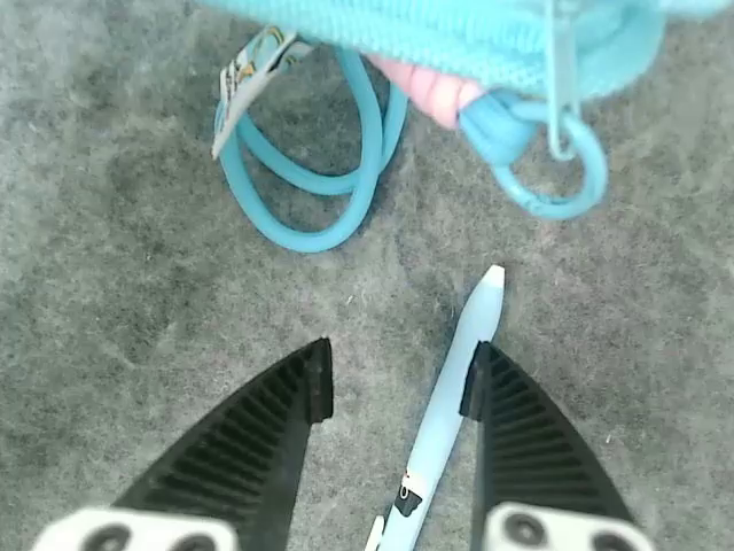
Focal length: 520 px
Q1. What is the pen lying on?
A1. The pen is lying on a mottled grey surface.

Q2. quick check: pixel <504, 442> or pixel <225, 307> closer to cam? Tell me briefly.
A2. Comparing pixel <504, 442> and pixel <225, 307>, the smaller distance from the camera belongs to pixel <504, 442>.

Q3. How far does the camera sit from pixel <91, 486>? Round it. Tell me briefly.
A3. Looking through the camera, pixel <91, 486> is about 17 cm away.

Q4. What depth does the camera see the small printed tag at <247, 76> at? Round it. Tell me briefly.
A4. From the lens, the small printed tag at <247, 76> is about 13 cm away.

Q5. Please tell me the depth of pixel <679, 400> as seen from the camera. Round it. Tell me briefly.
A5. The depth of pixel <679, 400> is 16 cm.

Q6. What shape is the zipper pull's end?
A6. A round ring

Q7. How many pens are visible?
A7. There is one pen.

